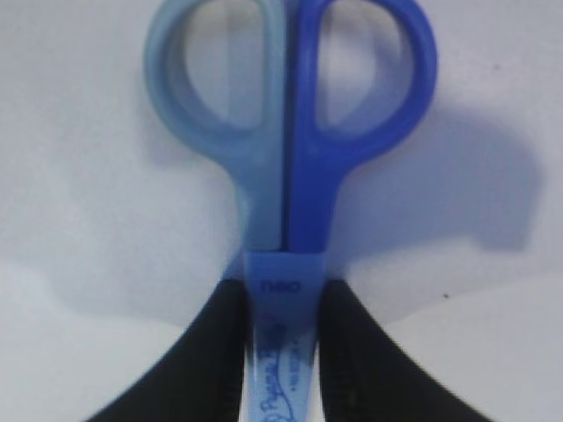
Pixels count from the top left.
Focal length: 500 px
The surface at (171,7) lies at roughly 8.7 cm from the camera.
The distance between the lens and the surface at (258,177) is 9.9 cm.
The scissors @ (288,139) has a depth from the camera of 9.8 cm.
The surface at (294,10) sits 8.8 cm from the camera.
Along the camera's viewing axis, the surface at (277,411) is 12.5 cm out.
